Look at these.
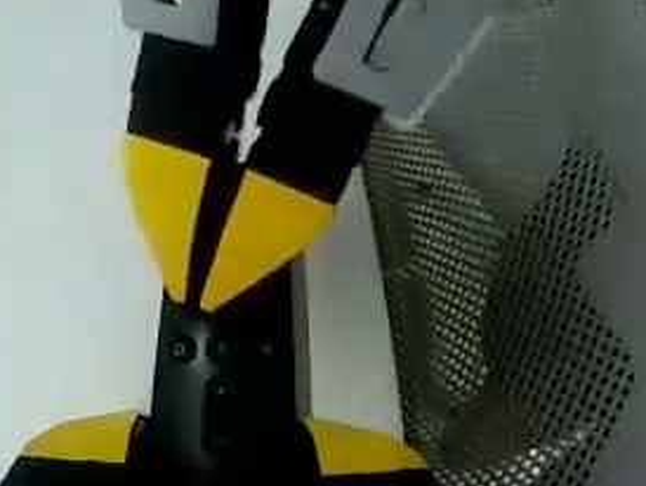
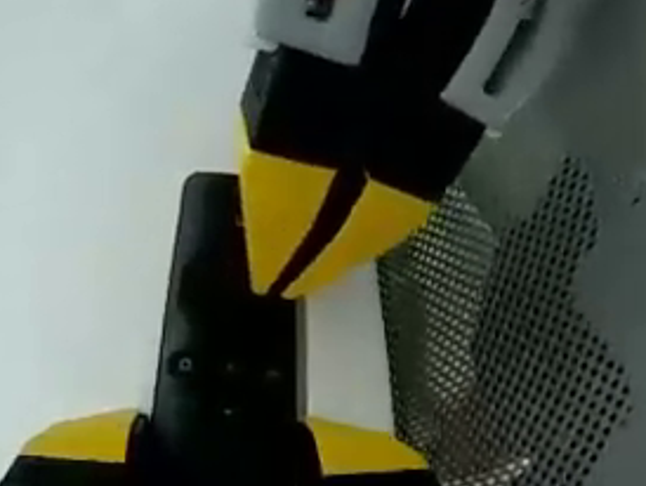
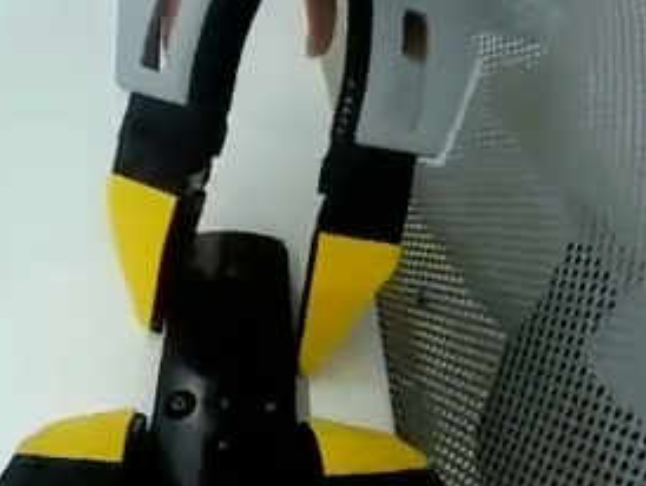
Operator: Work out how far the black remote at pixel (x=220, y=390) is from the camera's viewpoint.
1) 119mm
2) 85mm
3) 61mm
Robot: 1
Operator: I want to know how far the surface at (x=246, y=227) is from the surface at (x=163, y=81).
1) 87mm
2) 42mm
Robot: 1
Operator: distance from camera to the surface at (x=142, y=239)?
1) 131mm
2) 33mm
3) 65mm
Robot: 1
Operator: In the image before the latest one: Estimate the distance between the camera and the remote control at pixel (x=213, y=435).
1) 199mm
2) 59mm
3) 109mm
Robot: 3
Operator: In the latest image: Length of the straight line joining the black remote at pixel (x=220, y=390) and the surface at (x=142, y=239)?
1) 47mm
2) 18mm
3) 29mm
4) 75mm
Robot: 1
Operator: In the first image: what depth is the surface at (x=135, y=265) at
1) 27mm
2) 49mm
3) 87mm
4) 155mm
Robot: 4
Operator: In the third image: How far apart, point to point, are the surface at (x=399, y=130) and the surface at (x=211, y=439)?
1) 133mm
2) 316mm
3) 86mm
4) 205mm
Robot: 3
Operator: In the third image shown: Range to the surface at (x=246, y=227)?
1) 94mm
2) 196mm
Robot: 2
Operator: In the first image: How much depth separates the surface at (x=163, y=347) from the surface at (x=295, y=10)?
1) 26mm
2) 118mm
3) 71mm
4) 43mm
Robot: 2
